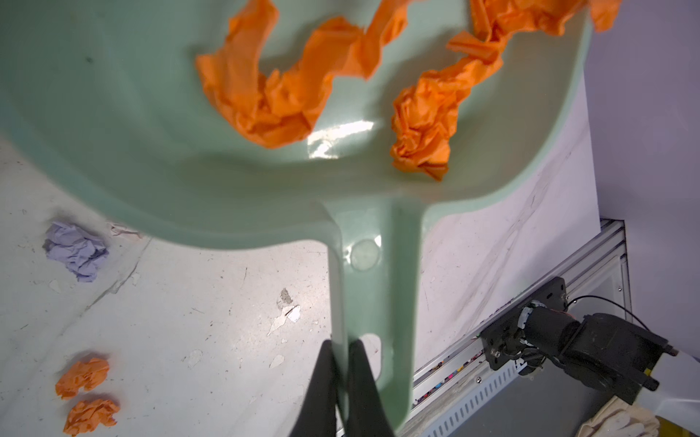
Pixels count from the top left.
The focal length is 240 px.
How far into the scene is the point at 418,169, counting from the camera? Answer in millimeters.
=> 91 millimeters
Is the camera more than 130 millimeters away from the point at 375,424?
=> no
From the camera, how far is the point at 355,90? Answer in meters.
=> 0.085 meters
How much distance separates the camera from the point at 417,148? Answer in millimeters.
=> 89 millimeters
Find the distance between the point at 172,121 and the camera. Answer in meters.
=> 0.070 meters
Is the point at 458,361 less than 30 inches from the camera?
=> yes
